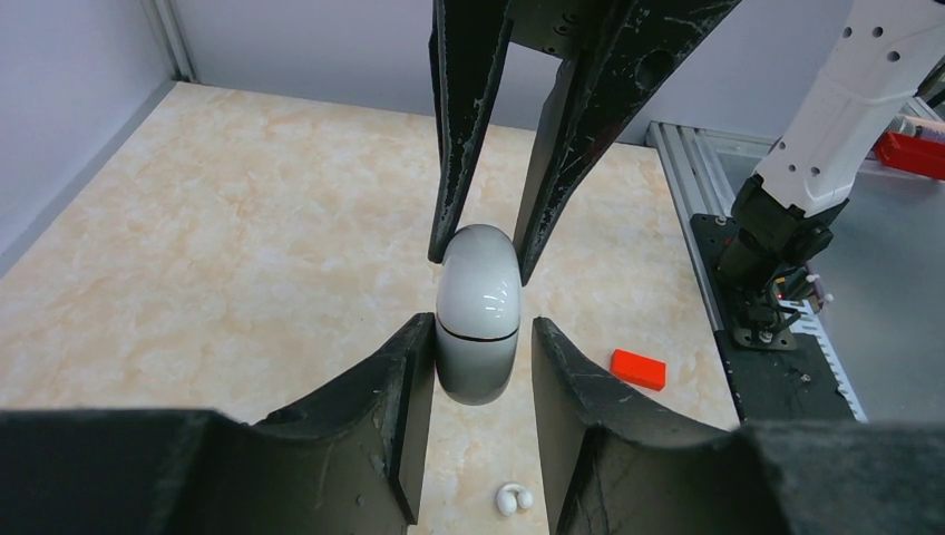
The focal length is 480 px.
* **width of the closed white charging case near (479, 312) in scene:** 2.2 centimetres.
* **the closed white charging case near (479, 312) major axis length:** 5.1 centimetres.
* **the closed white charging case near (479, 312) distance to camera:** 12.1 centimetres.
